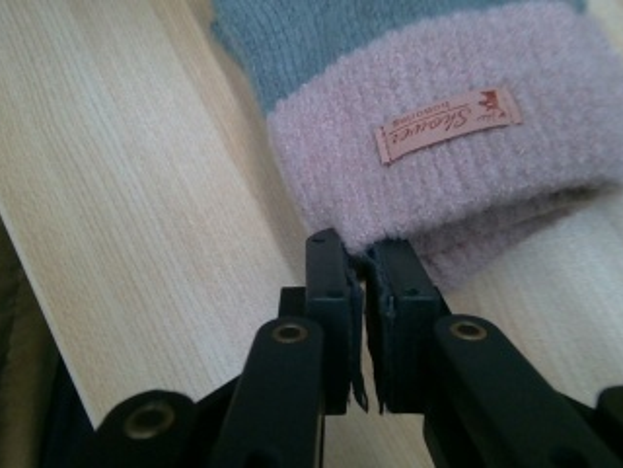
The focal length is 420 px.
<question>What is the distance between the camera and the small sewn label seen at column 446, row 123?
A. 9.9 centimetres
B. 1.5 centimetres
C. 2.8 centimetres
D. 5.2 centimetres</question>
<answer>A. 9.9 centimetres</answer>
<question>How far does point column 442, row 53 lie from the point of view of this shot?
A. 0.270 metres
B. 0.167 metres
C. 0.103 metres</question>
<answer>C. 0.103 metres</answer>
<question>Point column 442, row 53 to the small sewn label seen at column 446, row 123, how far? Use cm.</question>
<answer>1.8 centimetres</answer>
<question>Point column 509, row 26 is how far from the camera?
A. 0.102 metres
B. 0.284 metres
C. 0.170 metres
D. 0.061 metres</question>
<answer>A. 0.102 metres</answer>
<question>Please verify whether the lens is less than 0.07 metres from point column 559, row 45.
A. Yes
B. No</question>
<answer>B. No</answer>
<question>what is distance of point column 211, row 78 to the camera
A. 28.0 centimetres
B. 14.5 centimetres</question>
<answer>B. 14.5 centimetres</answer>
